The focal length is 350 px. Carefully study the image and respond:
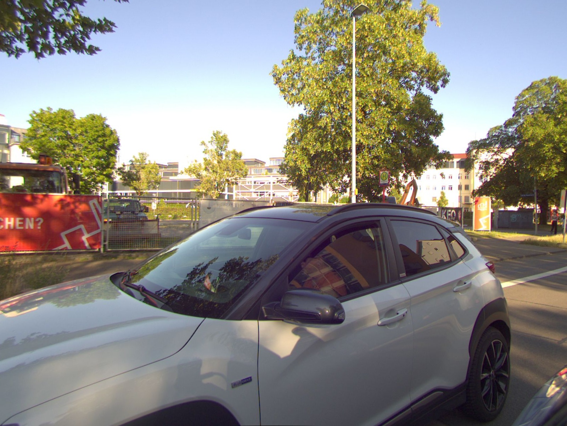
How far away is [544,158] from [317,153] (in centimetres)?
1476

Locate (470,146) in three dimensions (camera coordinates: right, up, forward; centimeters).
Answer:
(2117, 730, 4054)

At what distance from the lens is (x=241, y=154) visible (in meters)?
32.4

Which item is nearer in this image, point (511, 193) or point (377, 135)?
point (377, 135)

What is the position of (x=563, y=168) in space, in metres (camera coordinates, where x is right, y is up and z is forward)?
(17.44, 2.64, 22.46)

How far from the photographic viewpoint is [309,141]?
53.2 feet

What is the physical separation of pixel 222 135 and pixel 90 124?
10623 millimetres

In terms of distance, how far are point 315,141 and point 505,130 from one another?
34.7 m

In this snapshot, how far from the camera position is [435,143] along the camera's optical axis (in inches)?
663

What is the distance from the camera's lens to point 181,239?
2718 mm

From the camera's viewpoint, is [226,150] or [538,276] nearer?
[538,276]

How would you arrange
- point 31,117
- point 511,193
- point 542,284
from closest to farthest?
point 542,284, point 31,117, point 511,193

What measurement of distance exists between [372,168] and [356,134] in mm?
4179

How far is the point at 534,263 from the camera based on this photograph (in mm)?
11660

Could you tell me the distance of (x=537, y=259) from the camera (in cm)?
1296

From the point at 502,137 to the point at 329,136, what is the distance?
2958 centimetres

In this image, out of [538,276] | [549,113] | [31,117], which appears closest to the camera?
[538,276]

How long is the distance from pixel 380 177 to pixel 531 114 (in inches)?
546

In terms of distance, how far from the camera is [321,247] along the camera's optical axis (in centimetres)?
375

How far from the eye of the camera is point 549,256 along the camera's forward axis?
14117 millimetres

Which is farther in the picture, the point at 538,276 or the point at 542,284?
the point at 538,276

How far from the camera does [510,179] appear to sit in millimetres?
40259

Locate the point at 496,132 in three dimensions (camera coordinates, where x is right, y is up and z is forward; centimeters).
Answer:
(2439, 885, 4103)
